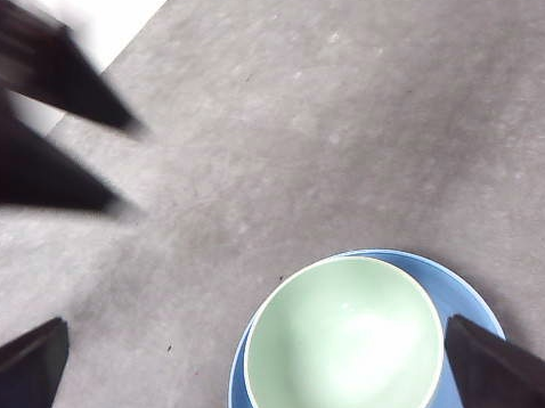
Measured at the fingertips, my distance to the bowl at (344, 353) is 28.4 cm.
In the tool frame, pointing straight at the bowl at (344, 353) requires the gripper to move down.
